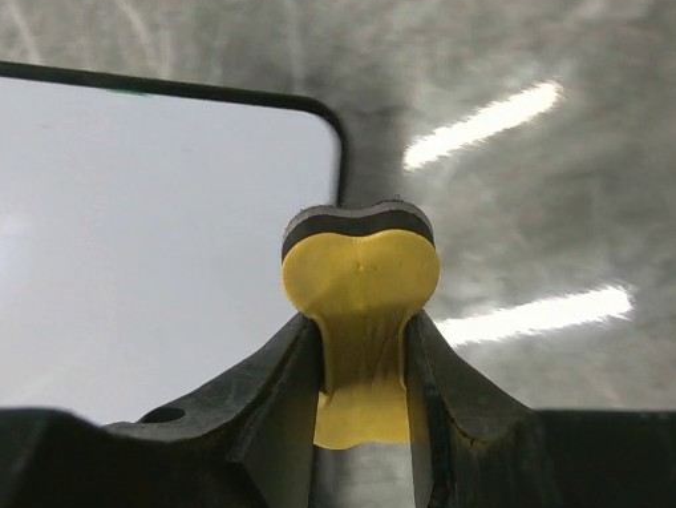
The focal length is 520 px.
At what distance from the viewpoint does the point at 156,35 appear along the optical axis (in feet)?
1.02

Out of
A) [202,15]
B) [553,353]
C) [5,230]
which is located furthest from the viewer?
[202,15]

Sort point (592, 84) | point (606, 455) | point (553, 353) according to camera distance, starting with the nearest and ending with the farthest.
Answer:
point (606, 455), point (592, 84), point (553, 353)

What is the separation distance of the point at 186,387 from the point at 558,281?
184mm

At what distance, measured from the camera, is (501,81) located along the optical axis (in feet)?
0.64

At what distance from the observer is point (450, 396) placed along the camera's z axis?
0.08 metres

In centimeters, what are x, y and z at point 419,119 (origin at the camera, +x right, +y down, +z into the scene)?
(3.5, -5.7, 22.0)

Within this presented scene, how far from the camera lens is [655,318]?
18.1 centimetres

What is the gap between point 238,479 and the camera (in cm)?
6.5

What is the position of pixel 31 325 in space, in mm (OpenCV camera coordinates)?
(-140, 33, 250)

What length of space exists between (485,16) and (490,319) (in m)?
0.12

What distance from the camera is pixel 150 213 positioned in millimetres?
232

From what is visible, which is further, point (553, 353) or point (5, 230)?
point (5, 230)

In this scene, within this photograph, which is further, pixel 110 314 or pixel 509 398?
pixel 110 314

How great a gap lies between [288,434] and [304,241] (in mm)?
42

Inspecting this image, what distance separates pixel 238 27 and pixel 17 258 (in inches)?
5.94

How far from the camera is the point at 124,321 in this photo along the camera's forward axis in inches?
9.87

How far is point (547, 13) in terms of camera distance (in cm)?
17.9

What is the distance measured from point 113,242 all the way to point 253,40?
0.396ft

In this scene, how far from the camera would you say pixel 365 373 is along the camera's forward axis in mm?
136

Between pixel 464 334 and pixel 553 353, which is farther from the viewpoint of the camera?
pixel 464 334

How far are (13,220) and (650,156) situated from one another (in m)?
0.25

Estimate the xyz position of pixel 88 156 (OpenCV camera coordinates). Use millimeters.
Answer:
(-102, -40, 222)
